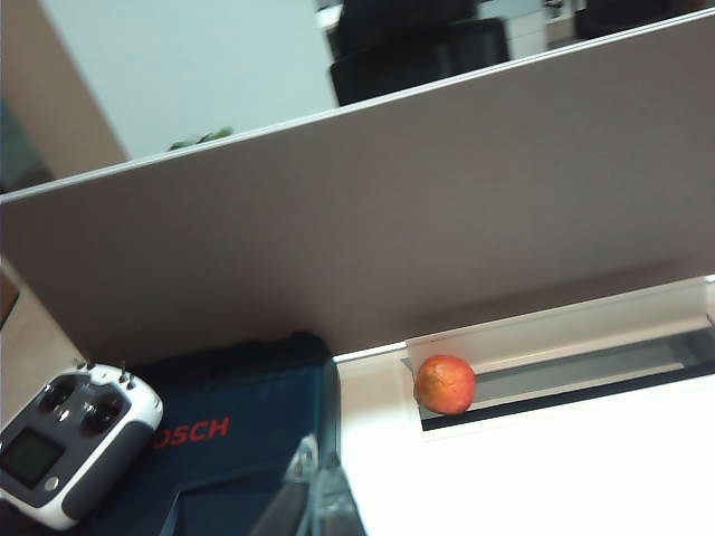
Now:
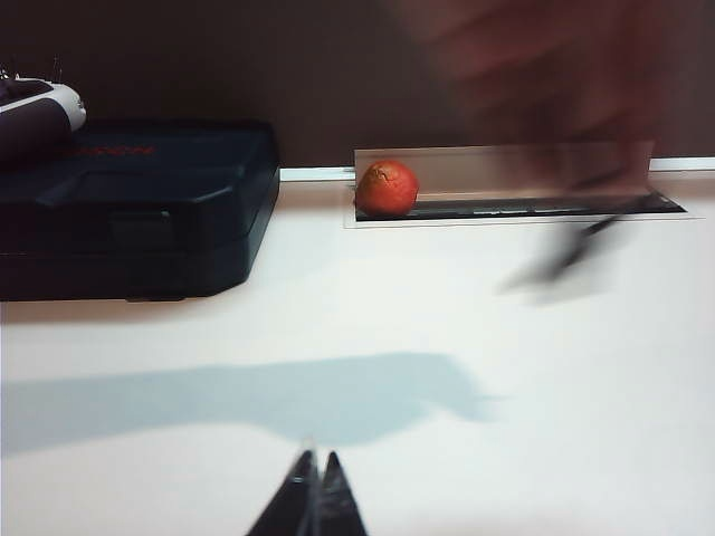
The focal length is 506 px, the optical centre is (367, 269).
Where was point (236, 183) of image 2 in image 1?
hidden
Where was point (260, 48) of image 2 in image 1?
[297, 274]
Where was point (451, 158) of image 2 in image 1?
[501, 329]
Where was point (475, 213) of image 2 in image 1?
[538, 398]
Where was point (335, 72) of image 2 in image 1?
[371, 276]
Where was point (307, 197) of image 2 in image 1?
[369, 389]
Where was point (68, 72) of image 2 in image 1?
[130, 327]
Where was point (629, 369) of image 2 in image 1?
out of view
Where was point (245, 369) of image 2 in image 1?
out of view
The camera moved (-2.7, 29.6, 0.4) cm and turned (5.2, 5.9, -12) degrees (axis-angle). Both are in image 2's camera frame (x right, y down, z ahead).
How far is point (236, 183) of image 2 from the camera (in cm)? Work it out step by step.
In image 1: hidden, so can't triangulate
Depth ~ 42.7 cm
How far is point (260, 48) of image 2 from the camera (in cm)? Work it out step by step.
In image 1: (297, 274)
Lens distortion: small
With the camera's turn undone = (297, 274) rotated by (-5.2, -5.9, 12) degrees = (239, 300)
Disparity in y = 300 - 48 = 252 px
Pixels from centre = 300 - 269 = 31 px
Depth = (focal length * move down - pixels from centre * move ahead) / disparity = (506 * 29.6 - 31 * 0.4) / 252 = (14977.6 - 12.4) / 252 = 14965.2 / 252 = 59.4 cm
